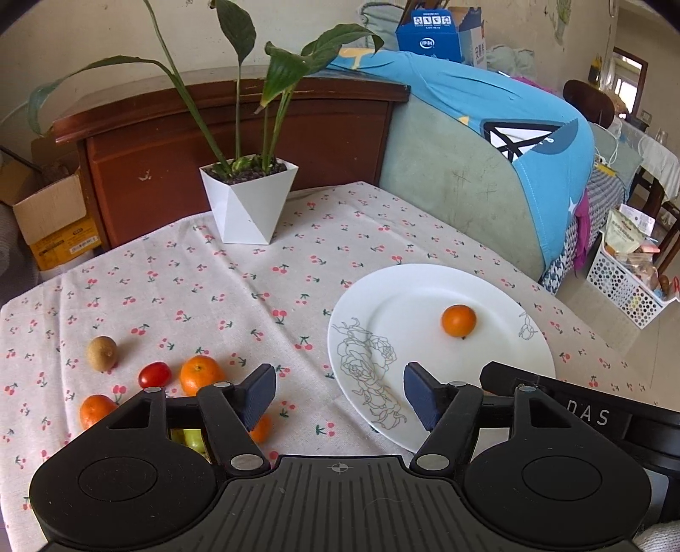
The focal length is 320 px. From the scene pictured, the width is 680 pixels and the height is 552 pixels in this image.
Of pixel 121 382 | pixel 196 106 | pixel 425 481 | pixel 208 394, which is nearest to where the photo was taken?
pixel 425 481

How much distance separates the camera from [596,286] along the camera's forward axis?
95.8 cm

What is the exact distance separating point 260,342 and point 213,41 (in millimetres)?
693

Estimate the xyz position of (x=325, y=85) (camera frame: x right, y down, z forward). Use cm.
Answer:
(-2.0, -26.5, 34.0)

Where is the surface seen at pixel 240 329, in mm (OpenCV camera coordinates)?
(-83, 29, 252)

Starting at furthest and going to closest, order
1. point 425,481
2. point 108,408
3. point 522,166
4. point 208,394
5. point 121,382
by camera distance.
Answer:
point 522,166 > point 121,382 > point 108,408 > point 208,394 > point 425,481

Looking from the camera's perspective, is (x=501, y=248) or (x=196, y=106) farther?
(x=501, y=248)

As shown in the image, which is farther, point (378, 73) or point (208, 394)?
point (378, 73)

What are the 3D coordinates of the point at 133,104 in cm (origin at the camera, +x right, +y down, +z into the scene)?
(-20.4, -18.6, 22.0)

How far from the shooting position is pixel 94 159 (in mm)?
238

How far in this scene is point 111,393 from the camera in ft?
0.609

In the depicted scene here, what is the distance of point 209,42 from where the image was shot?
497 millimetres

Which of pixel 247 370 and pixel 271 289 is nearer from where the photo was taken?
pixel 247 370

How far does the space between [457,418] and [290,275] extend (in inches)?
10.07

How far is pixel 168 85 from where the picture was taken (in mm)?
261

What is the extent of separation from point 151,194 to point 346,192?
0.926 feet

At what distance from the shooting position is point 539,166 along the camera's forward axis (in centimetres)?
32.1

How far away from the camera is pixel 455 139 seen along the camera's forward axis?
404 mm

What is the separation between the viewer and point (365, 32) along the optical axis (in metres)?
0.256

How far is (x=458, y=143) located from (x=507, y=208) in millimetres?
119

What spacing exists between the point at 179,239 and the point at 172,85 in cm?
18.2

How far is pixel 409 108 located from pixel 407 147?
0.228 feet

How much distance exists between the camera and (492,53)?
2.455 ft
